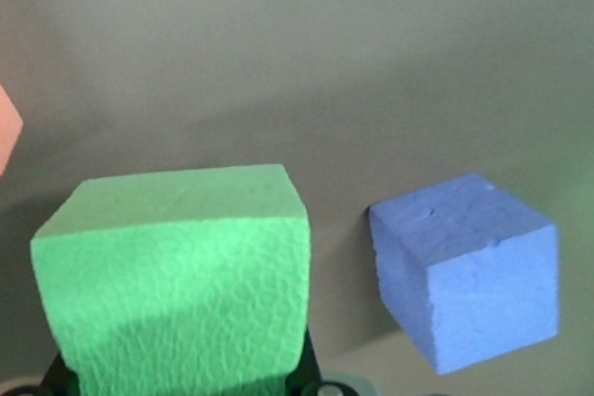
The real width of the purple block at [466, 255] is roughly 8 cm.
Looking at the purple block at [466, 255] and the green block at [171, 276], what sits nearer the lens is the green block.
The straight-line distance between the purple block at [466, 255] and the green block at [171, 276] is 16 cm.
